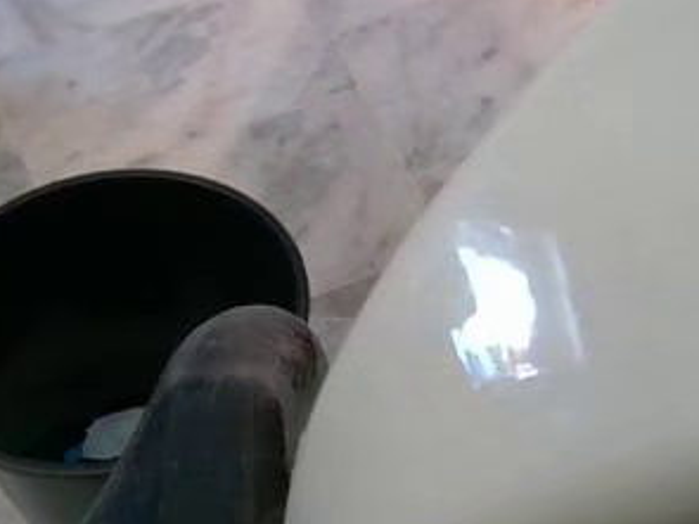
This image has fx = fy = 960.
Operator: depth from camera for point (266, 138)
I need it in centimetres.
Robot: about 120.0 cm
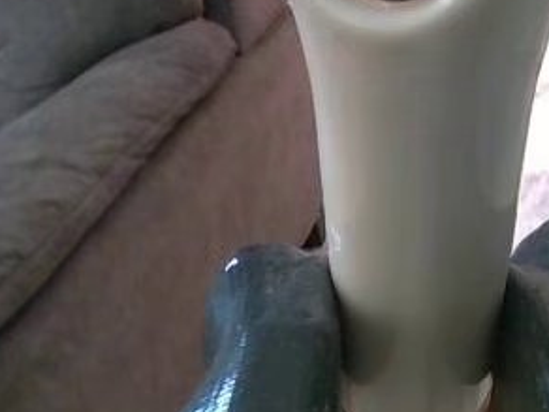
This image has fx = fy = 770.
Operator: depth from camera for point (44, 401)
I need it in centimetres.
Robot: about 80.2 cm
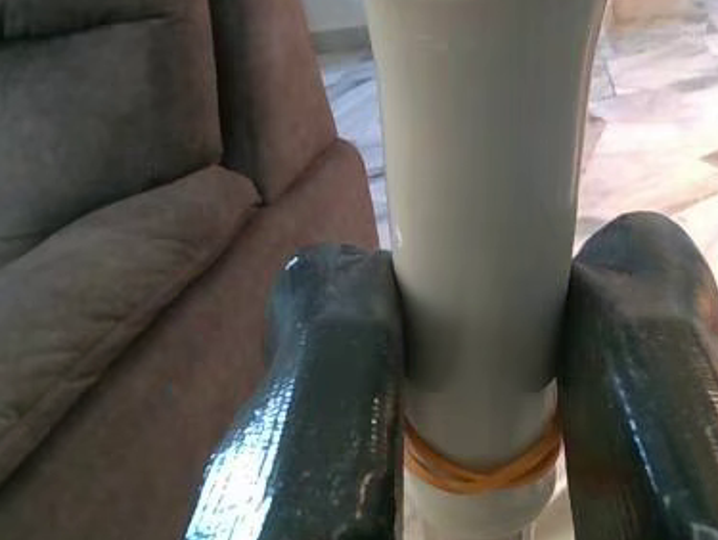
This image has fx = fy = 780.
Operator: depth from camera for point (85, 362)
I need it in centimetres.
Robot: about 72.2 cm
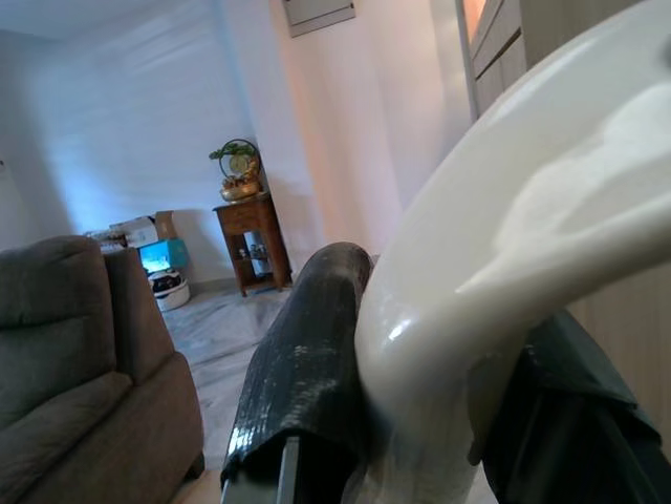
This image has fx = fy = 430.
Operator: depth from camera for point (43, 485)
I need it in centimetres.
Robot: about 89.3 cm
